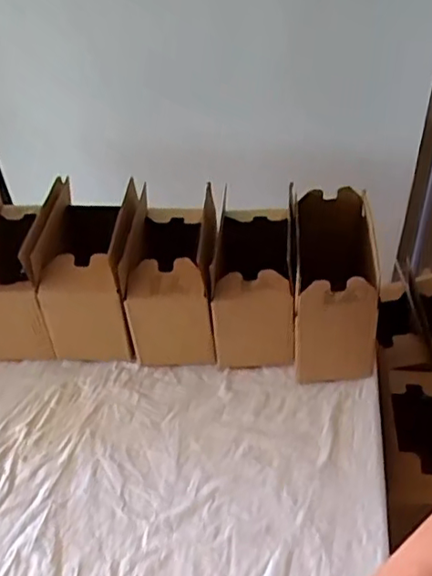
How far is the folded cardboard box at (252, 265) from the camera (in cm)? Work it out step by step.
Endpoints: (227, 189), (227, 368)
True size ~ 25.7 cm
Apparent size = 368 - 189 = 179 px
Focal length ~ 610 px
Distance from the camera = focal length * true size / apparent size = 610 * 25.7 / 179 = 87.6 cm
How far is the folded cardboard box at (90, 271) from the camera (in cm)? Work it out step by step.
Endpoints: (68, 182), (61, 359)
True size ~ 25.4 cm
Apparent size = sqrt((68 - 61)**2 + (359 - 182)**2) = 177 px
Distance from the camera = focal length * true size / apparent size = 610 * 25.4 / 177 = 87.5 cm
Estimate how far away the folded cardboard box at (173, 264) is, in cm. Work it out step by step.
Endpoints: (145, 189), (144, 365)
True size ~ 25.5 cm
Apparent size = sqrt((145 - 144)**2 + (365 - 189)**2) = 176 px
Distance from the camera = focal length * true size / apparent size = 610 * 25.5 / 176 = 88.4 cm
